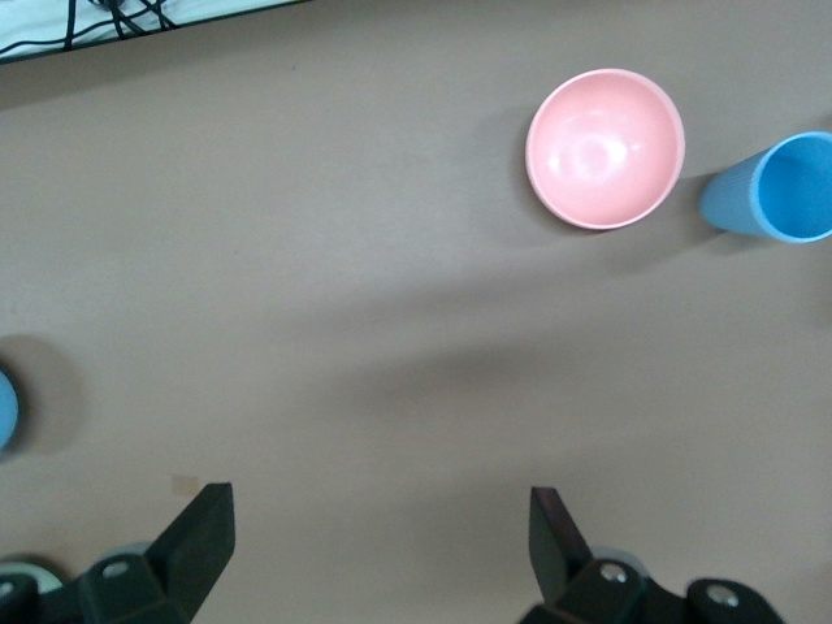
Measured across, the pink bowl comes to 13.5 centimetres.
The real-world distance between the pink bowl at [605, 143] and the blue cup at [775, 195] is approximately 16.4 centimetres.
Measured from the camera, the pink bowl is 47.6 centimetres away.
From the viewpoint of this photo, the blue cup at [775, 195] is 46.4 centimetres away.
